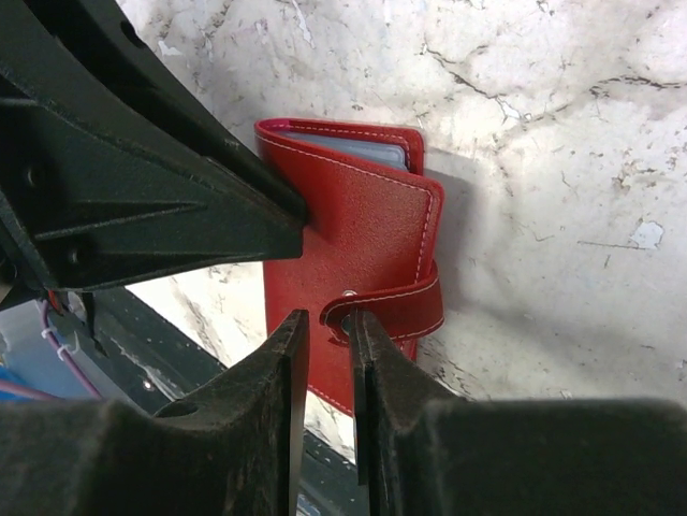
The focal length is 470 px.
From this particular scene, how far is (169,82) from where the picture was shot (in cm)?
14.8

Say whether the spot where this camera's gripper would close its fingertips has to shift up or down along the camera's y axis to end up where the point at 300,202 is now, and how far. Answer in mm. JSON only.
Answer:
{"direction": "up", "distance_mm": 39}

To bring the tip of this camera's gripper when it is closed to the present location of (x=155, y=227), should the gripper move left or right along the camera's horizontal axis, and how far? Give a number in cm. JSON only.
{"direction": "left", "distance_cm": 5.7}

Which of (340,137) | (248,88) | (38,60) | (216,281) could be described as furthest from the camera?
(216,281)

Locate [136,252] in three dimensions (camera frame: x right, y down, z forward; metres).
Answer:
(-0.070, -0.002, 0.158)

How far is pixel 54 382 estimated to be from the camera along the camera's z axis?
1.939ft

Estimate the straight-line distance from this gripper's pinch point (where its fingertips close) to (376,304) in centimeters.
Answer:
1.5

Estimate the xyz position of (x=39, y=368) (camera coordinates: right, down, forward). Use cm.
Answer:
(-40.7, 14.7, 62.4)

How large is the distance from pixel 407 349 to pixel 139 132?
0.12 metres

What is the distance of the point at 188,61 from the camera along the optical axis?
0.21 metres

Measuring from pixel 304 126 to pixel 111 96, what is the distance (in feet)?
0.23

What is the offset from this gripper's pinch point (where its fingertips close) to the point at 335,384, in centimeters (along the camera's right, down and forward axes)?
(0.1, 3.1, 3.7)

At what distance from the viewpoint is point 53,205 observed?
138mm

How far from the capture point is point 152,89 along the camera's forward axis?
143mm

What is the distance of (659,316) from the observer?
123 mm

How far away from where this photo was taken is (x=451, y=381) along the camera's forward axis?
178 mm

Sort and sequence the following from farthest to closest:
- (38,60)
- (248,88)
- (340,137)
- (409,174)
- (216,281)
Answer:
(216,281) > (248,88) > (340,137) > (409,174) > (38,60)

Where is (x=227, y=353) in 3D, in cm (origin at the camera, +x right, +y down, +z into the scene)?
(-7.0, 5.8, 28.3)

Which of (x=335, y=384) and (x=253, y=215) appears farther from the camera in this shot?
(x=335, y=384)

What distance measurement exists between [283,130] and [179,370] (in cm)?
22.1

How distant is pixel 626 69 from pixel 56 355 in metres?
0.62

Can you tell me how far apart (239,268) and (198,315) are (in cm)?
6.6

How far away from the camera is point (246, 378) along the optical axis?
88 millimetres

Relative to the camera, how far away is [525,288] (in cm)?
14.5

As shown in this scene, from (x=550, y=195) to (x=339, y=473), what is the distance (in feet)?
0.62

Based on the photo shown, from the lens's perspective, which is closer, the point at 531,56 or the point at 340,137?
the point at 531,56

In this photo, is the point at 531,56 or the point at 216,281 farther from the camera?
the point at 216,281
